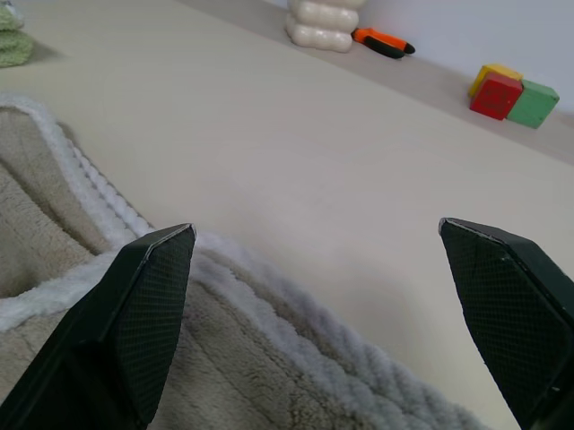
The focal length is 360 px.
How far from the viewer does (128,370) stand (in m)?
0.062

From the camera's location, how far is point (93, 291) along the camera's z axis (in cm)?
6.5

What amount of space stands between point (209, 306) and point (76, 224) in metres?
0.070

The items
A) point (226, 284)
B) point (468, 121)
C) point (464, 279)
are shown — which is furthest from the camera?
point (468, 121)

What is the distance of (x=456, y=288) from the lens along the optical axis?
9.5 cm

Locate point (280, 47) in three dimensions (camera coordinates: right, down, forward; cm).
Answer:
(-0.4, -21.1, 44.5)

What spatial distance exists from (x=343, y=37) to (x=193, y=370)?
19.10 inches

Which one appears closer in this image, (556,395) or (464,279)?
(556,395)

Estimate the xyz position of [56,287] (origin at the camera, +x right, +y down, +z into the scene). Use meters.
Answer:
(-0.069, 0.022, 0.108)

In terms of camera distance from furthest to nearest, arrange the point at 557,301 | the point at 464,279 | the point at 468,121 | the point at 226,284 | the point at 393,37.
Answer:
the point at 393,37 → the point at 468,121 → the point at 226,284 → the point at 464,279 → the point at 557,301

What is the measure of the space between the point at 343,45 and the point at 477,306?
477mm

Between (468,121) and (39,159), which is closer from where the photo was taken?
(39,159)

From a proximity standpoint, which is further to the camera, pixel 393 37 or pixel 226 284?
pixel 393 37

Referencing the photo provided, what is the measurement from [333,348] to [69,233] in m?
0.111

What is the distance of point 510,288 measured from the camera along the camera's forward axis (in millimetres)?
70

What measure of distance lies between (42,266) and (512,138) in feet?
1.353

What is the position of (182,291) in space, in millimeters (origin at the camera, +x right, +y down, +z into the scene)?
(-26, 20, 92)

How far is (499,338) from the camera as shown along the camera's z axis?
0.074 metres

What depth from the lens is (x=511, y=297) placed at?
0.070 meters

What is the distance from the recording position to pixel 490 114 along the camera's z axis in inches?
16.04

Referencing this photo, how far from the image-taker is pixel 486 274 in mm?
79

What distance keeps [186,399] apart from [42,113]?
0.184m

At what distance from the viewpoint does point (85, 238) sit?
0.139 m
